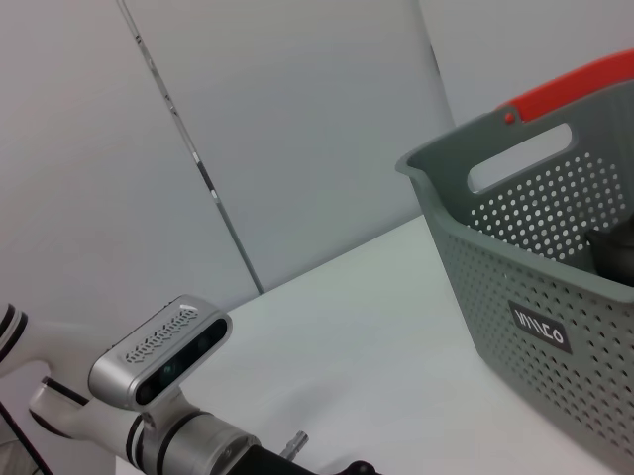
Of the surface at [437, 270] and the surface at [585, 322], the shallower in depth is the surface at [585, 322].
Relative to the camera, the surface at [281, 229] sits at a depth of 869 mm.
The surface at [368, 453] has a depth from the camera of 484 mm.
Between the surface at [585, 322] and the surface at [368, 453], the distance is 231 mm.
The Euclidean distance from the surface at [37, 117] to the surface at [281, 229] measures 344 mm.
The camera is separated from the surface at [226, 172] by 825 mm.
Between the surface at [616, 153] and the surface at [437, 270], the distance is 238 mm.
The scene depth at the surface at [616, 153] is 566 mm.
